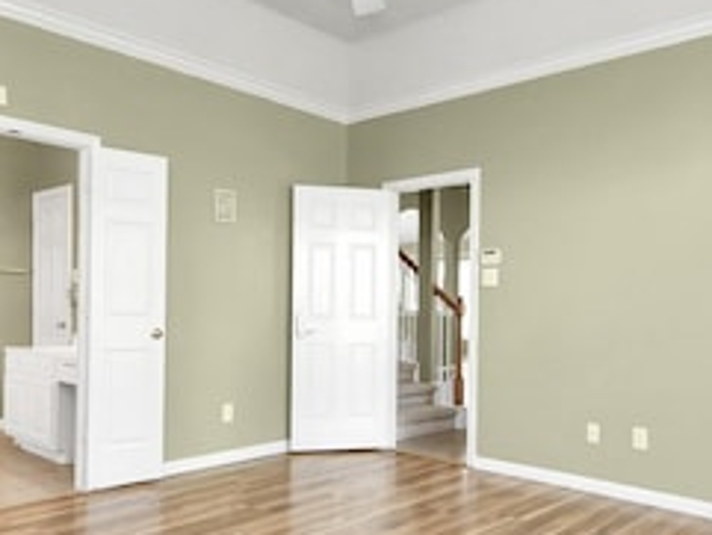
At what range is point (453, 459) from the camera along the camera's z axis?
5221 millimetres

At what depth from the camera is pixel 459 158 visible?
5.22 metres

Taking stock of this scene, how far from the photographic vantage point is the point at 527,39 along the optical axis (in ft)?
15.5

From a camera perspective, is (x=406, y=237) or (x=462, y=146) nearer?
(x=462, y=146)

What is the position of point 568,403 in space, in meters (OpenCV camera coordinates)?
(1.45, 0.94, 4.46)

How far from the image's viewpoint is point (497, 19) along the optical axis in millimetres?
4765

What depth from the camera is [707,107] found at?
3.99m

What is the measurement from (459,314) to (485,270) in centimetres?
254

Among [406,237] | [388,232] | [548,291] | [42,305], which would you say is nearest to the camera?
[548,291]

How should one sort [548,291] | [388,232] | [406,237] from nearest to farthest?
[548,291]
[388,232]
[406,237]

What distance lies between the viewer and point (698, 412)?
153 inches

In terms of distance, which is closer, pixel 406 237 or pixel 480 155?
pixel 480 155

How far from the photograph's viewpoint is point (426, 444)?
19.2ft

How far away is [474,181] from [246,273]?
6.20 ft

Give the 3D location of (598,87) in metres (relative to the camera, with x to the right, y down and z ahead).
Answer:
(1.61, -1.17, 4.48)

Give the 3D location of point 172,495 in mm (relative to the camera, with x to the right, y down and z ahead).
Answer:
(-1149, 1462, 4207)

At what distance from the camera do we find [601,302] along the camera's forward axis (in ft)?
14.3

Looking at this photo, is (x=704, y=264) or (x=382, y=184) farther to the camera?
(x=382, y=184)

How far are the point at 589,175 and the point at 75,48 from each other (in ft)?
11.2

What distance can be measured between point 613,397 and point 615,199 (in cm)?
128

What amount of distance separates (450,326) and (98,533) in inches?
192

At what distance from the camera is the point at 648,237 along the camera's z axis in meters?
4.17

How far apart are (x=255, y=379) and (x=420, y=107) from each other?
8.41ft
